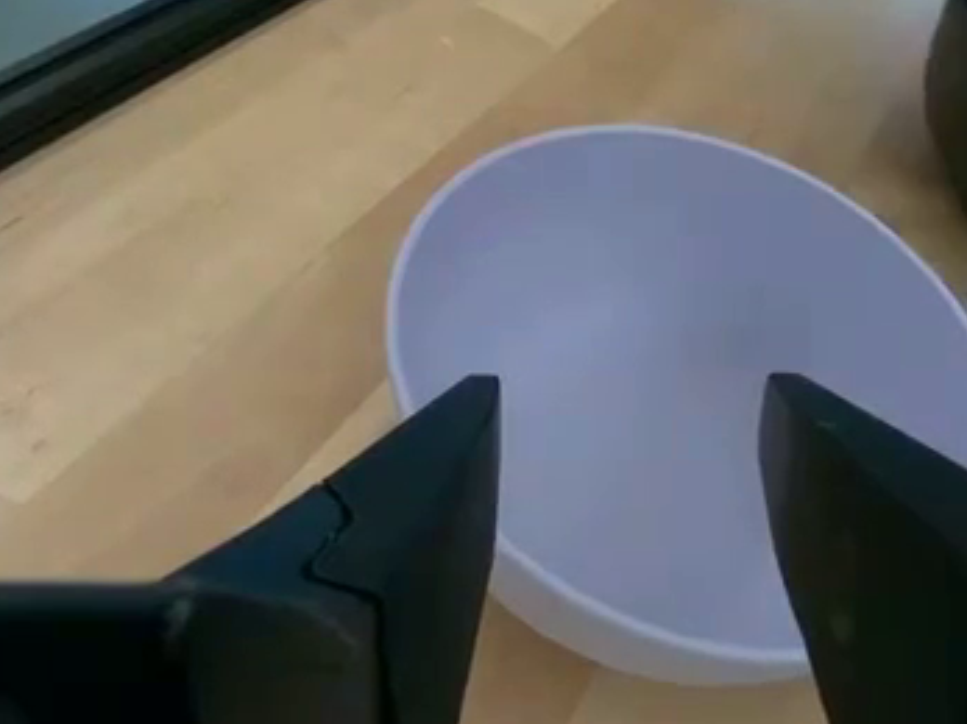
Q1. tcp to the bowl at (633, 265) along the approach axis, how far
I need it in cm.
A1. roughly 16.8 centimeters

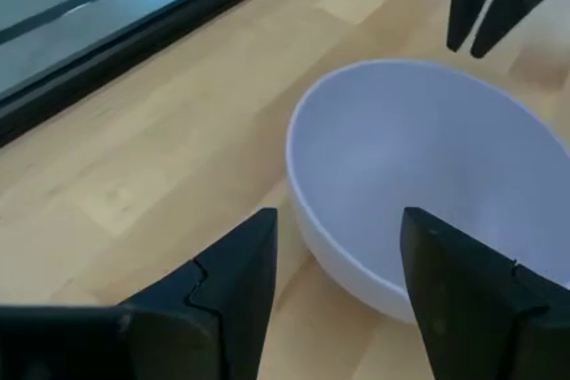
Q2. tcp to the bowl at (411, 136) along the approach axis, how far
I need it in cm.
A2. roughly 16.7 centimeters

